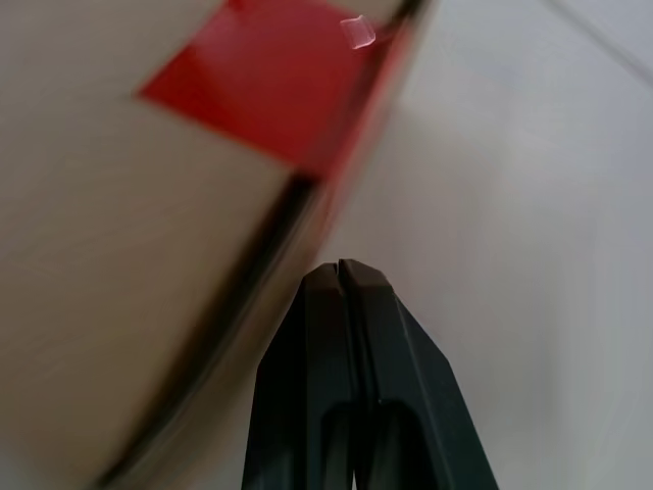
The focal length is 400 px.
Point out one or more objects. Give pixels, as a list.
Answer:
- red tape (271, 78)
- box (122, 307)

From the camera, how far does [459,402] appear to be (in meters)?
0.060

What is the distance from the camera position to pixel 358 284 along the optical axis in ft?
0.244

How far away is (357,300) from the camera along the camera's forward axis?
0.071m

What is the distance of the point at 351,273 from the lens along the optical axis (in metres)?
0.081
